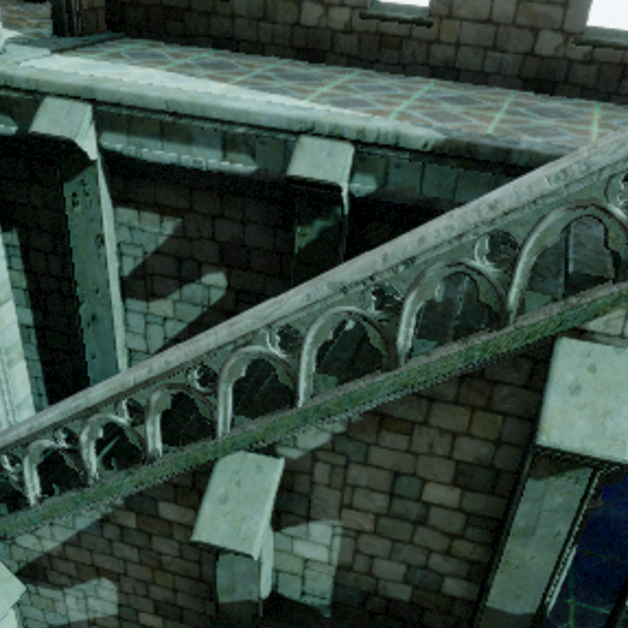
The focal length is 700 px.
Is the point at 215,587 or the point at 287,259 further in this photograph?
the point at 287,259

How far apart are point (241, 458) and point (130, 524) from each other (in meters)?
2.29

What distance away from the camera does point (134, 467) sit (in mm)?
8381

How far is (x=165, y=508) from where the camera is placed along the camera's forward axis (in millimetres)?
8590

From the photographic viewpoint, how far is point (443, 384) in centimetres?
674

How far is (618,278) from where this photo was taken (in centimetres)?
579

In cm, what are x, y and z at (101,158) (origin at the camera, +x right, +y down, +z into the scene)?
(-274, -193, 946)

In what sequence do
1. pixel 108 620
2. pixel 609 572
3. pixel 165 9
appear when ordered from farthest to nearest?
pixel 165 9
pixel 609 572
pixel 108 620

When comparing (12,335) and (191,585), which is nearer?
(191,585)

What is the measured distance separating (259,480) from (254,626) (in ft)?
7.65

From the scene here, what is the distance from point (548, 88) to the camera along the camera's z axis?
36.5 ft

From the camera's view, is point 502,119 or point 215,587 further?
point 502,119

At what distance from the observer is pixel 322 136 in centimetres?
834

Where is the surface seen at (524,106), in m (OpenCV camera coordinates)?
(2.92, -2.80, 10.26)

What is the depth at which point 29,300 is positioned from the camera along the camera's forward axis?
11.1 meters

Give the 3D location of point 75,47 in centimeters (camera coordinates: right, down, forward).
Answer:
(-359, -391, 1129)

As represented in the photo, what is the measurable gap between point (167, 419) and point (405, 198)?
405 centimetres

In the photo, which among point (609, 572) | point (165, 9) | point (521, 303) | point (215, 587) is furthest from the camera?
point (165, 9)

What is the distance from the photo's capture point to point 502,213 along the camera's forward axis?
5.69m

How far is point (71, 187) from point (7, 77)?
1417 millimetres

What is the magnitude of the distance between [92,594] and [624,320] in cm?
816

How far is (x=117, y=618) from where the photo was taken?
9941 millimetres

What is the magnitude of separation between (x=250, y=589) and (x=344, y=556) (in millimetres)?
1240
